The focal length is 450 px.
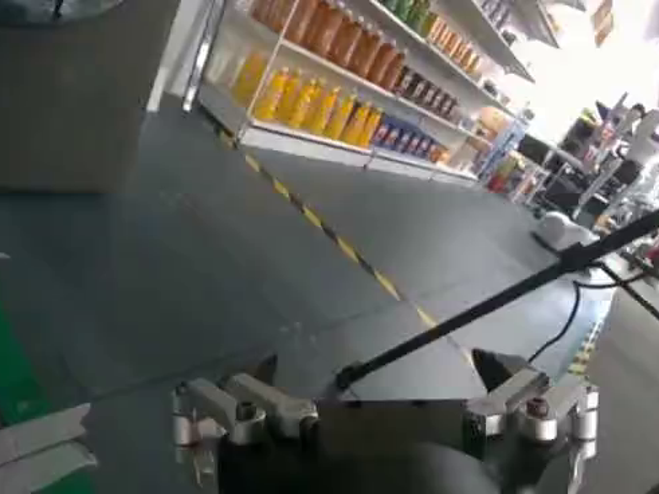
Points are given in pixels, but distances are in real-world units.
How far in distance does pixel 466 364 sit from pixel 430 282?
1.438 feet

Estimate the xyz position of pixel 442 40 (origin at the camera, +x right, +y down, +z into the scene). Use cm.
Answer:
(60.5, -110.0, 235.3)

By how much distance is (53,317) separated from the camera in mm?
678

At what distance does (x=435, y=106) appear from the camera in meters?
2.85

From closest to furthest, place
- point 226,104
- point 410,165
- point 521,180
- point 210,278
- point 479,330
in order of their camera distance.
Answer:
point 210,278 < point 479,330 < point 226,104 < point 410,165 < point 521,180

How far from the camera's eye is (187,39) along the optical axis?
68.27 inches

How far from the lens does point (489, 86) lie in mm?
3235

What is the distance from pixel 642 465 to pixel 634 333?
1.50 meters

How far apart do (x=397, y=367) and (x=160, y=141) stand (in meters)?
1.05

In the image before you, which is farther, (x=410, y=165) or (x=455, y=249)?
(x=410, y=165)

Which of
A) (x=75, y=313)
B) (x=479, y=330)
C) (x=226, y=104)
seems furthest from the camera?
(x=226, y=104)

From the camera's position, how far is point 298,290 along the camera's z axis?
1.09 metres

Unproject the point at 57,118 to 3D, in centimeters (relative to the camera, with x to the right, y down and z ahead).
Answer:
(-49.0, -23.0, 83.3)

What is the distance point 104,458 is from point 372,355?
0.59 m

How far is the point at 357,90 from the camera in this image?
221.0 centimetres

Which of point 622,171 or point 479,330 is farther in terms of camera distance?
point 622,171

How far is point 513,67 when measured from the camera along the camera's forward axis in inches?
128.14

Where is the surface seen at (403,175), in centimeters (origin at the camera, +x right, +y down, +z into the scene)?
(51.7, -49.7, 307.7)

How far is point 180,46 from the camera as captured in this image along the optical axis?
1735 millimetres

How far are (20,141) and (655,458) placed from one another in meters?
1.77

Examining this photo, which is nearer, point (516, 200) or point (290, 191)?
point (290, 191)

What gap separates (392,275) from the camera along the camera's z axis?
1472 mm

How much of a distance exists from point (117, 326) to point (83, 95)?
430mm
